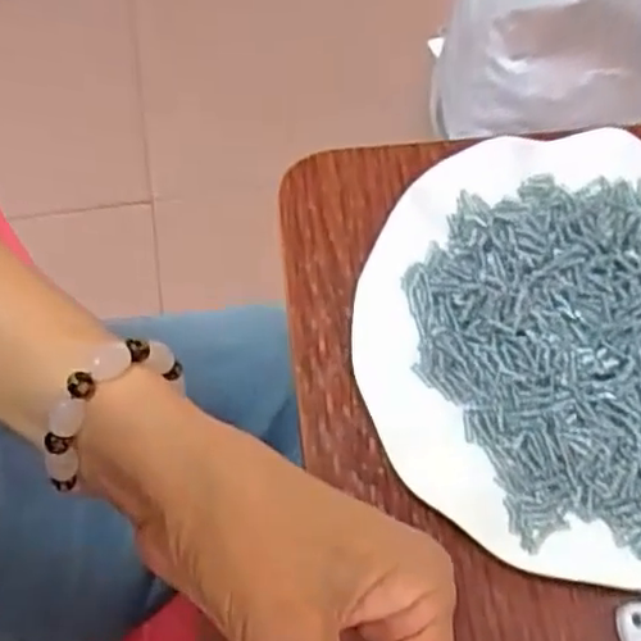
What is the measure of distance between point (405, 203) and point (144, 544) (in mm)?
176

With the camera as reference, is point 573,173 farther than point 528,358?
Yes

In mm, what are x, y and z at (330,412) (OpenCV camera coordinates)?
(4, 39, 336)

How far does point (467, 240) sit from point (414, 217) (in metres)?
0.024

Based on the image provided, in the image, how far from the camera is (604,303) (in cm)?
33.4

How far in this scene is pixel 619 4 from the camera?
64.4cm

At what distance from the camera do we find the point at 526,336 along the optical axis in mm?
326

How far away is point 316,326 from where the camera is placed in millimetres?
346

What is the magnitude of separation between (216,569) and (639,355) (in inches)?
7.78

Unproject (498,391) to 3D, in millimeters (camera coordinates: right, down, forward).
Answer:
(69, 28, 318)

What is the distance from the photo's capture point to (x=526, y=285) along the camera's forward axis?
0.336 m

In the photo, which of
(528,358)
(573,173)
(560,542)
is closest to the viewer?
(560,542)

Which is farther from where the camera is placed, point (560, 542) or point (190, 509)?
point (560, 542)

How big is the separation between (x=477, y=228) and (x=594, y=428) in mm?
95

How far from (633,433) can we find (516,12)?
49.3 cm

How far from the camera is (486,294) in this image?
33.3cm

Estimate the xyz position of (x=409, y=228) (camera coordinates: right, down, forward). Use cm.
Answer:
(3.5, -3.5, 33.8)

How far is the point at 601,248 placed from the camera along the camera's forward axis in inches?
13.42

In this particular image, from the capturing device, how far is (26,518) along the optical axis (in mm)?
396

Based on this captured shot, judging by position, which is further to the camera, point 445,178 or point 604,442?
point 445,178

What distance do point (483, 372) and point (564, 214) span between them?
0.079 meters

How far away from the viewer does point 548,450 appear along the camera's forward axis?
0.304m

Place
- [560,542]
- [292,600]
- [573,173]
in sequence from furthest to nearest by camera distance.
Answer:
1. [573,173]
2. [560,542]
3. [292,600]
